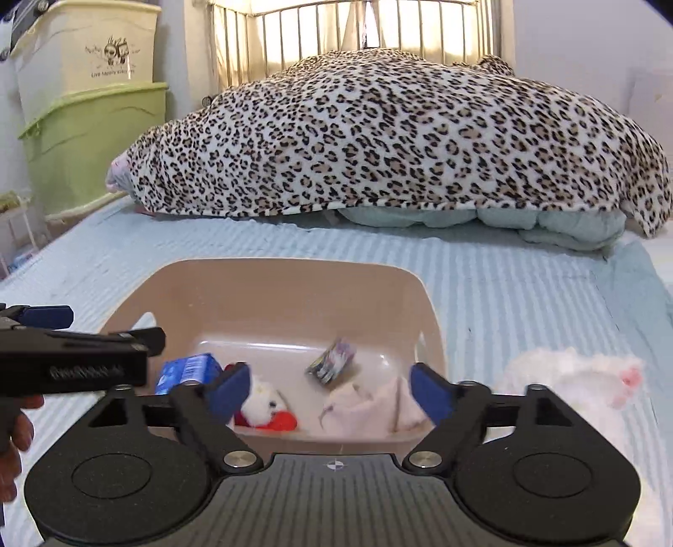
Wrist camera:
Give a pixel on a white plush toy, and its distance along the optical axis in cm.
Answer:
(576,379), 16.2 centimeters
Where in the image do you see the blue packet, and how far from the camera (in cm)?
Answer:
(187,370), 29.3 centimeters
